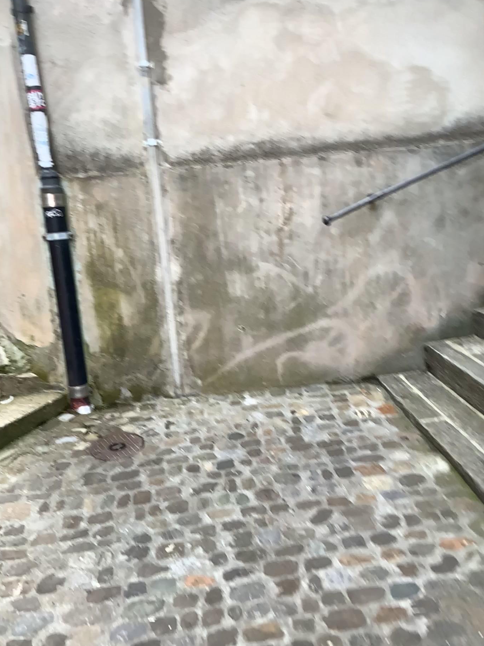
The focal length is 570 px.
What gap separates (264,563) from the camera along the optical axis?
6.34 feet

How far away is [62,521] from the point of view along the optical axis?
2213mm

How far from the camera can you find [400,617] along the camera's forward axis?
1689 millimetres

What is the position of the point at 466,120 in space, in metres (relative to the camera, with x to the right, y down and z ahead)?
(1.25, -1.13, 3.12)

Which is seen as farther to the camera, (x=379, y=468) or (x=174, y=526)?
(x=379, y=468)

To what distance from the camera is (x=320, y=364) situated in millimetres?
3298

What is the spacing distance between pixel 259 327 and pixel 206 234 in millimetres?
606

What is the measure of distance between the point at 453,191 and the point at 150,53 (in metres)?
1.81

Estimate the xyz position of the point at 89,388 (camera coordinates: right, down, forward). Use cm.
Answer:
(-86, 37, 321)

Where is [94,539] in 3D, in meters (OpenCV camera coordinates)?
(-0.54, 0.80, 2.11)

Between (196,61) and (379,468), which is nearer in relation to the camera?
(379,468)

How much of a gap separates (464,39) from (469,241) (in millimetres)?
1099

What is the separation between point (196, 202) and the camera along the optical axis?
3094mm

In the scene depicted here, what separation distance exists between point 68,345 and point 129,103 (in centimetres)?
135

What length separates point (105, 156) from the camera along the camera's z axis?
3040 millimetres

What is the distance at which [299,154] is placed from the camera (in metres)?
3.09

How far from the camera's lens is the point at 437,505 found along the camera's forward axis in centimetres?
216

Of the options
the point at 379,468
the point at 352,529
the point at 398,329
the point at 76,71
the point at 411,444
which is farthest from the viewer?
the point at 398,329

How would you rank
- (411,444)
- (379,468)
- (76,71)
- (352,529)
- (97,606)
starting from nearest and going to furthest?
(97,606) → (352,529) → (379,468) → (411,444) → (76,71)

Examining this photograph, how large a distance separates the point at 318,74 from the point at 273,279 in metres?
1.14

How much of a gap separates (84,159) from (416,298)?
2.01 m

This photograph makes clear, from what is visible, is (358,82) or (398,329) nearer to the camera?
(358,82)

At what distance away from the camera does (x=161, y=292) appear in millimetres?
3160
